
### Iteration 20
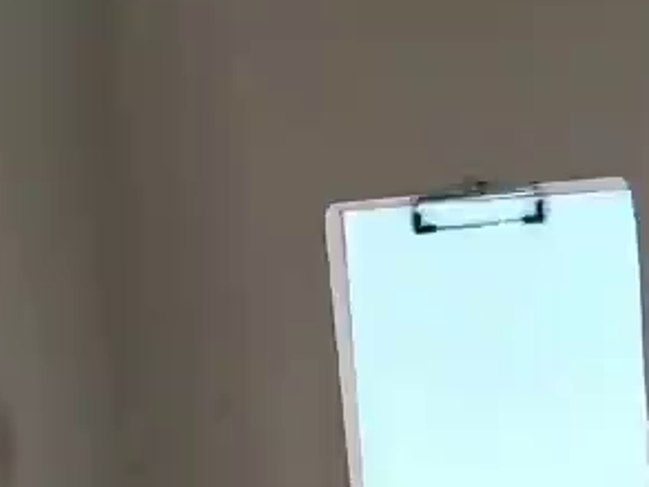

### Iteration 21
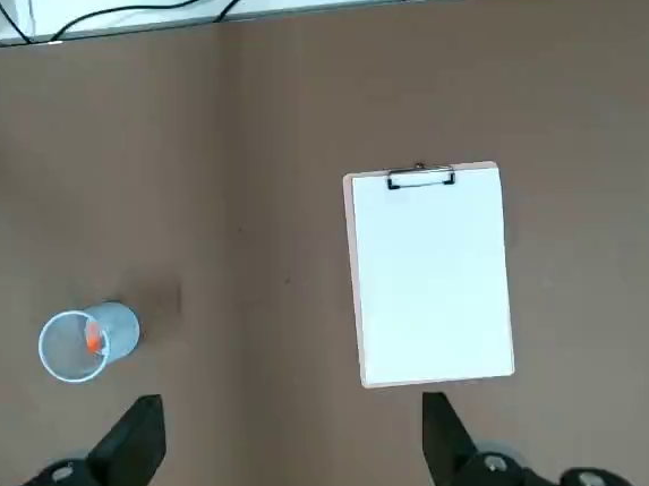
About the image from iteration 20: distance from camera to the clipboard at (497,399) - 62.6 cm
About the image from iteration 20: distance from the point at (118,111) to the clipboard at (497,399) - 34.9 cm
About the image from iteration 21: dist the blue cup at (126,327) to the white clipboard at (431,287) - 43.3 cm
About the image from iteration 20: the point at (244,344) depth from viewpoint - 62.6 cm
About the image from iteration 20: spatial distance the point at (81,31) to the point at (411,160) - 26.0 cm
